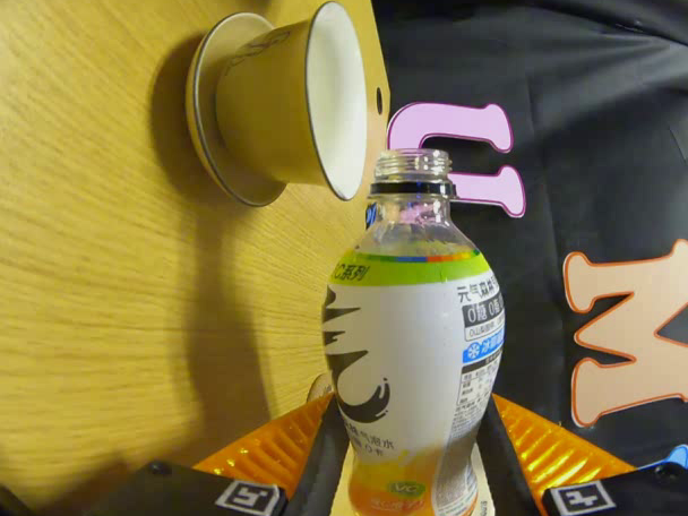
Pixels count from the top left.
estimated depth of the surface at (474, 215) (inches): 28.8
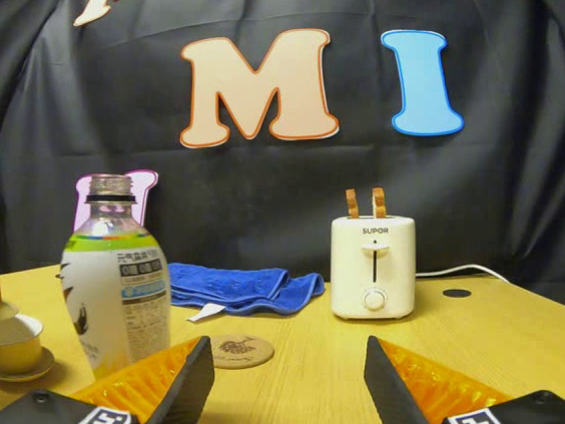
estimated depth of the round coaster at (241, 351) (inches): 14.4
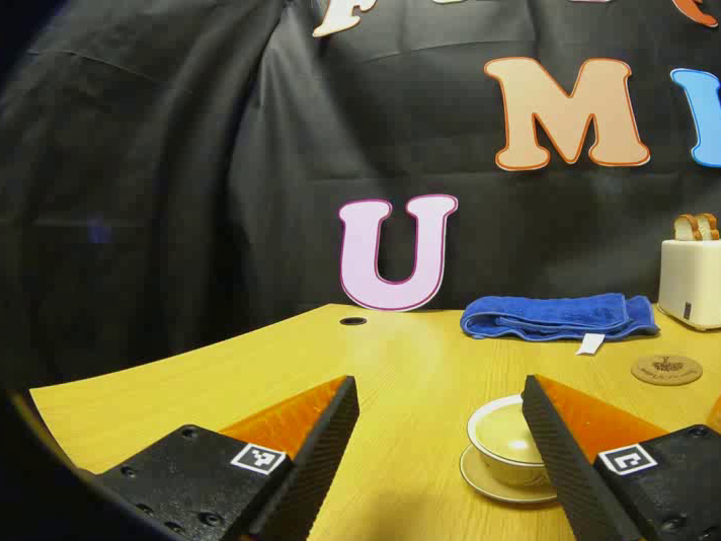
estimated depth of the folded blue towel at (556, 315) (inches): 18.4
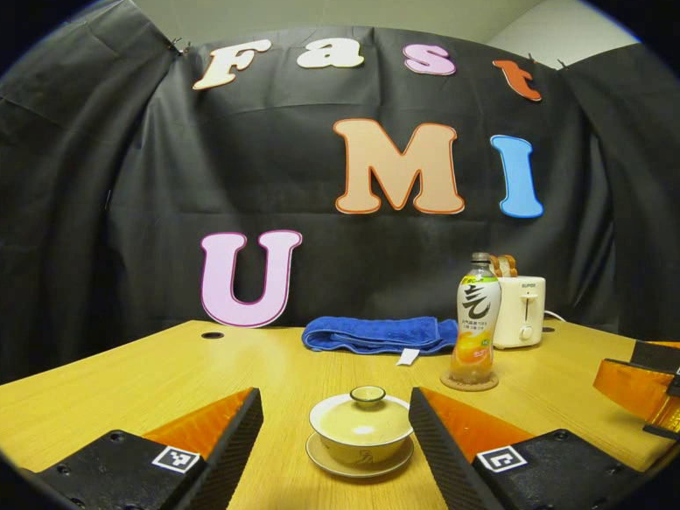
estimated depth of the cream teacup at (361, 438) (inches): 6.3
